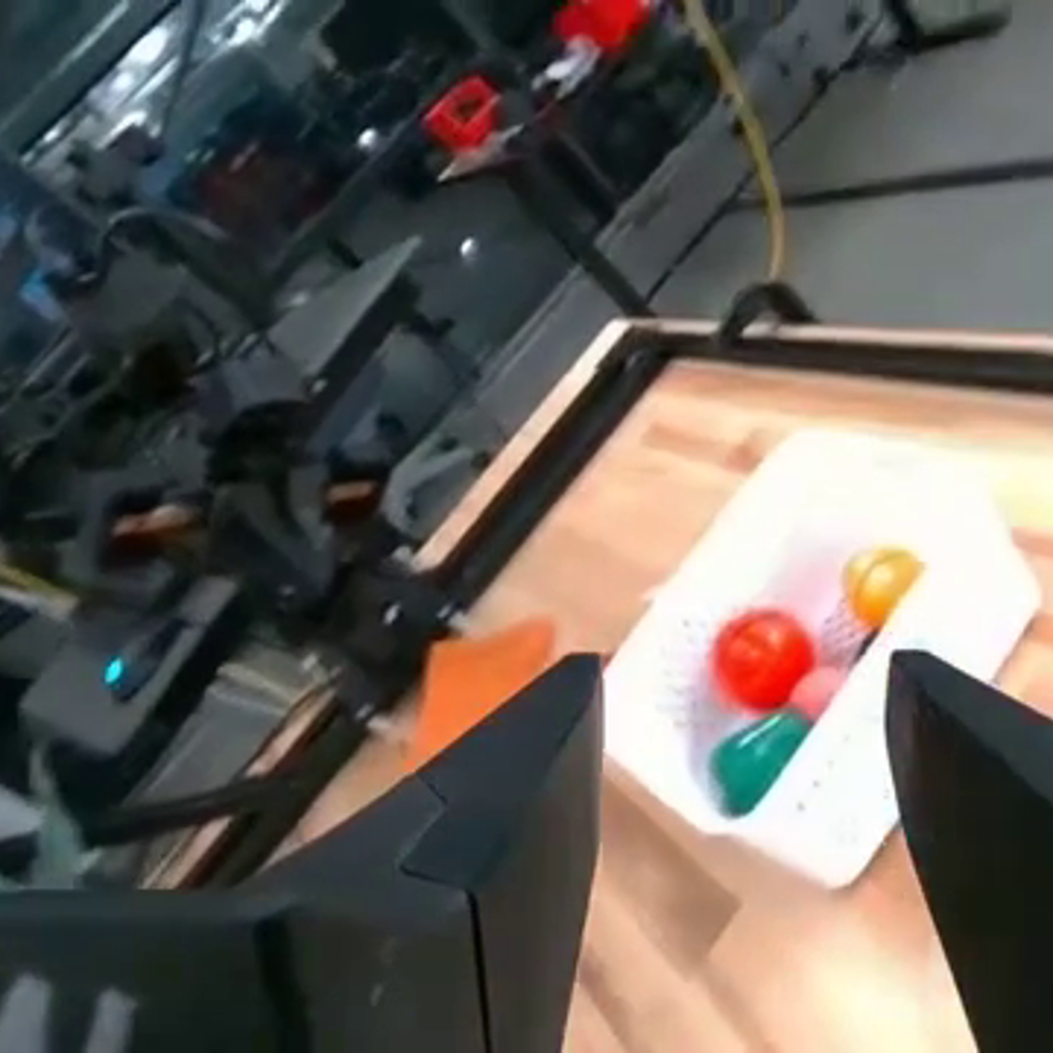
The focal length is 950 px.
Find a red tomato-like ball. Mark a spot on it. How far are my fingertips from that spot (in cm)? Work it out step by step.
Where the fingertips would meet: pixel (759, 692), depth ≈ 10.9 cm
Red tomato-like ball: pixel (761, 647), depth ≈ 48.8 cm
Forward = object depth - fingertip depth = 48.8 - 10.9 = 37.9 cm
Right of the fingertips ≈ 3.8 cm
Down from the fingertips ≈ 4.2 cm
Straight-line distance = sqrt(forward^2 + right^2 + down^2) = sqrt(37.9^2 + 3.8^2 + 4.2^2) = 38.3 cm
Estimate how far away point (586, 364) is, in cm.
100.8
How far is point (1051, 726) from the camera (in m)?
0.083
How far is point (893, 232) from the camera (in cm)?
262.4
